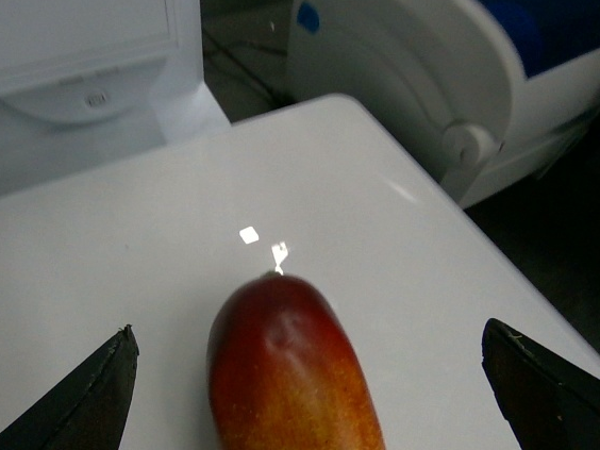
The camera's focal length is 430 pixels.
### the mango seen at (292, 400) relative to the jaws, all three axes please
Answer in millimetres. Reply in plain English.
The mango seen at (292, 400) is 1 mm left, 49 mm down and 21 mm forward.

